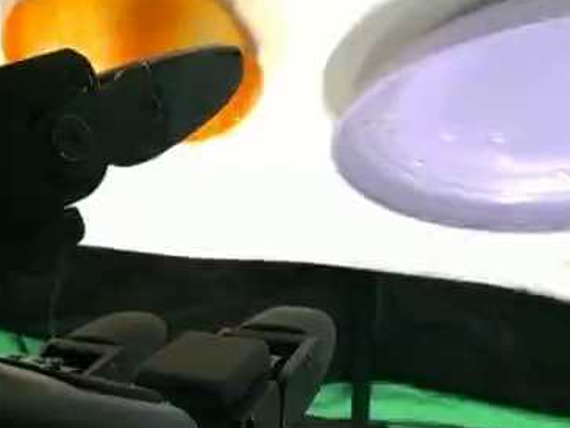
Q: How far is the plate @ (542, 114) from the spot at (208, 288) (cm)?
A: 59.4
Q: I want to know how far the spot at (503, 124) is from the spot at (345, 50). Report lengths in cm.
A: 8.8
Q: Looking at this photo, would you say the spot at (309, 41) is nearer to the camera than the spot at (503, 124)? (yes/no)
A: yes
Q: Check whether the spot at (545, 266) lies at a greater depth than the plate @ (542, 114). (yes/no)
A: yes
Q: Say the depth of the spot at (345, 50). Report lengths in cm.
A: 25.7
